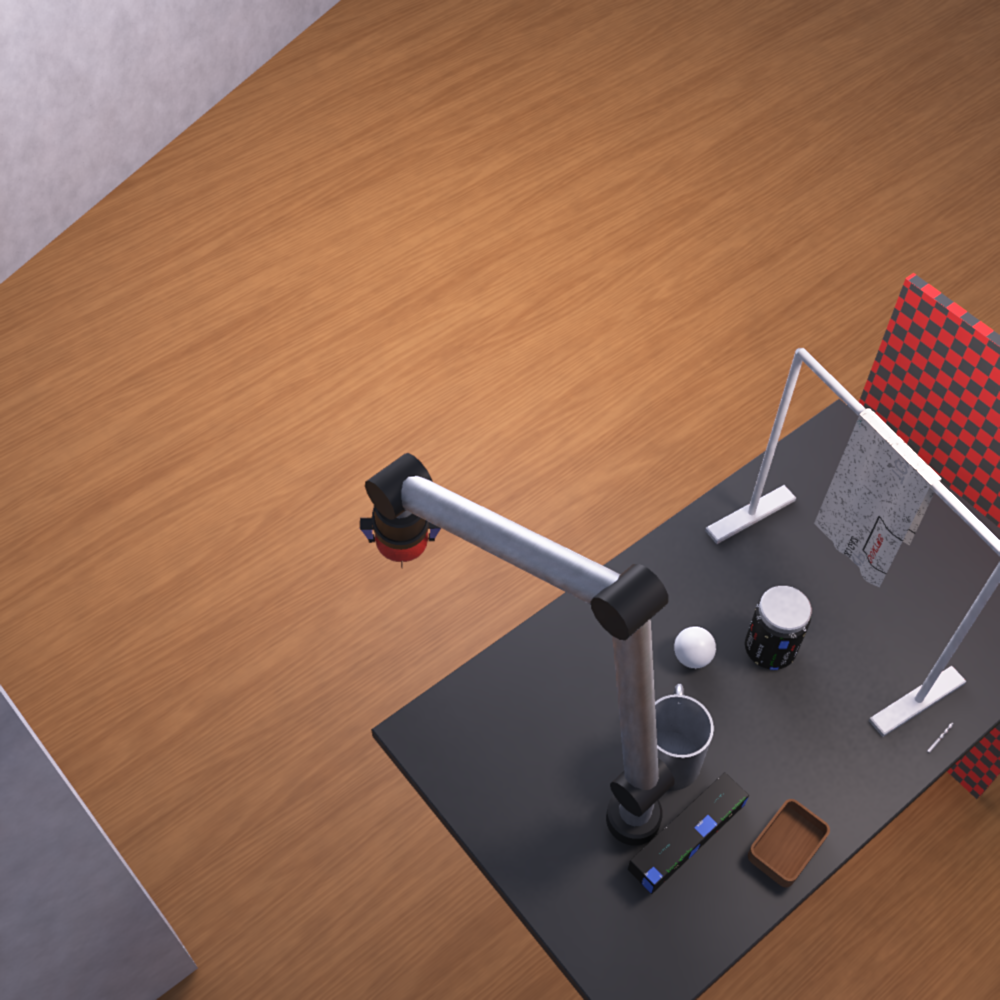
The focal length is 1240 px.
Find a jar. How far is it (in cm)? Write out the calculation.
Pixel: (778, 627)
Opposite edges: (753, 617), (803, 637)
Span in pixels = √((803 - 753)² + (637 - 617)²) = 54 px
True span ≈ 7.5 cm
Depth = focal length · true span / span in pixels = 1240 · 7.5 / 54 = 172.2 cm
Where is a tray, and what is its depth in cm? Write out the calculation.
Pixel: (788, 842)
Opposite edges: (766, 826), (810, 859)
Span in pixels = √((810 - 766)² + (859 - 826)²) = 55 px
True span ≈ 7.1 cm
Depth = focal length · true span / span in pixels = 1240 · 7.1 / 55 = 160.1 cm
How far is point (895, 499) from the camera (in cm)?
162.2
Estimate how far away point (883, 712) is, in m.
1.79
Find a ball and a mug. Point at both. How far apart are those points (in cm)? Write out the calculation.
Ball: pixel (695, 647), depth ≈ 179.9 cm
Mug: pixel (682, 736), depth ≈ 177.6 cm
Offset across the image ≈ 12.6 cm
Depth offset = 179.9 - 177.6 = 2.3 cm
Straight-line distance = √(offset across the image² + depth offset²) = √(12.6² + 2.3²) = 12.8 cm
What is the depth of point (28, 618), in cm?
286.5
